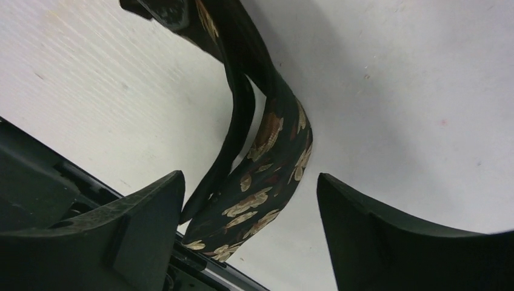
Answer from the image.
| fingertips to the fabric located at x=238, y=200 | 17 millimetres |
